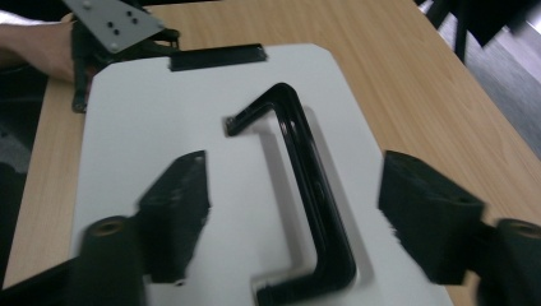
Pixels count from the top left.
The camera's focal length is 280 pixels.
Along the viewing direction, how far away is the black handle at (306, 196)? 13.2 centimetres
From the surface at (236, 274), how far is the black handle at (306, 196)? 5.0 centimetres
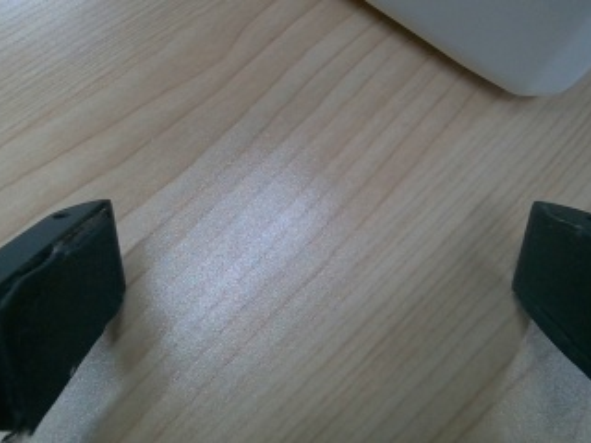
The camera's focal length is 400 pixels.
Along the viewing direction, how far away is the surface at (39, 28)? 12.7 centimetres
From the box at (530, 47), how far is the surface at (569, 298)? 6.6 centimetres
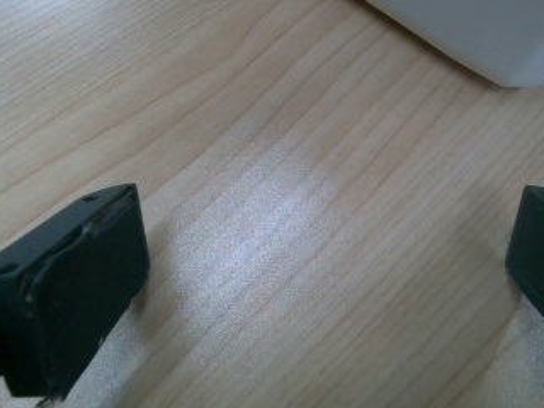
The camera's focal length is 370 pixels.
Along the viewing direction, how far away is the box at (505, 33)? 9.5 centimetres
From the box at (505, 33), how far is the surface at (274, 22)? 7.5 centimetres
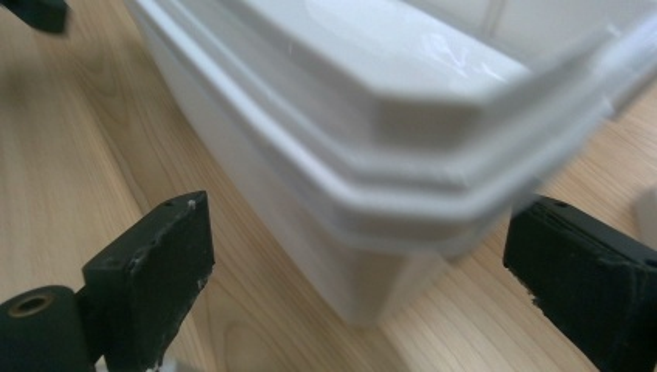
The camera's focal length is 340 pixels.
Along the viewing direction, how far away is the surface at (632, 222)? 19.1 centimetres
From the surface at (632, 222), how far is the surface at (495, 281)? 9.4 centimetres
